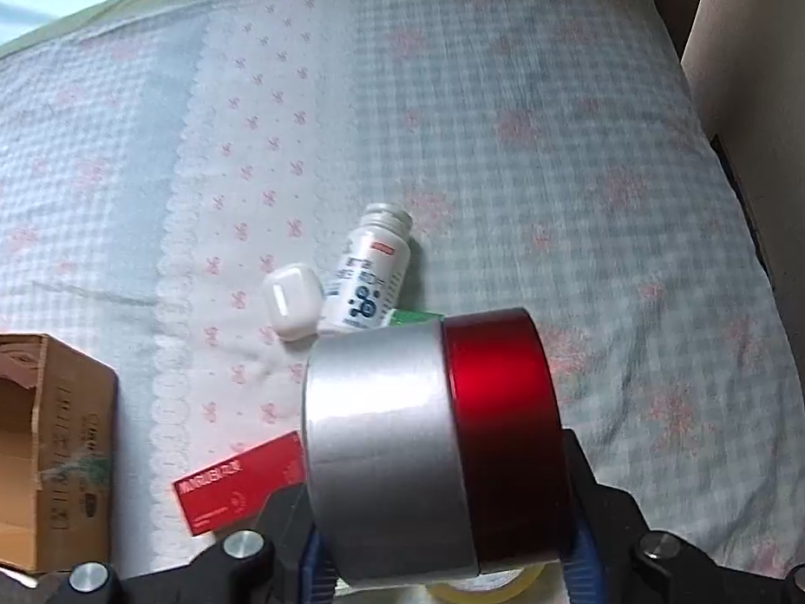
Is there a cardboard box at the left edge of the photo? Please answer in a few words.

Yes, there is.

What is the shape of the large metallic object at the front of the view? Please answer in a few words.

Cylindrical

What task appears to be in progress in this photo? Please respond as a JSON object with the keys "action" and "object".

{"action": "holding or moving with a gripper", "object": "silver and red metallic container"}

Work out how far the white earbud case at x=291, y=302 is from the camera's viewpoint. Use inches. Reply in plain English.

Around 15.1 inches.

